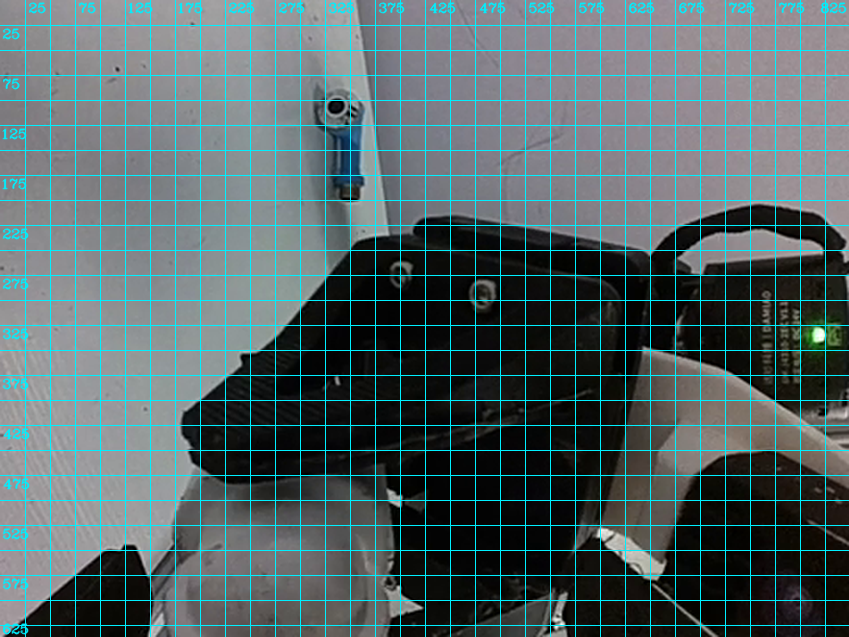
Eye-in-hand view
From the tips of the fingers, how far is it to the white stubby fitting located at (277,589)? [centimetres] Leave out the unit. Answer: 2.6
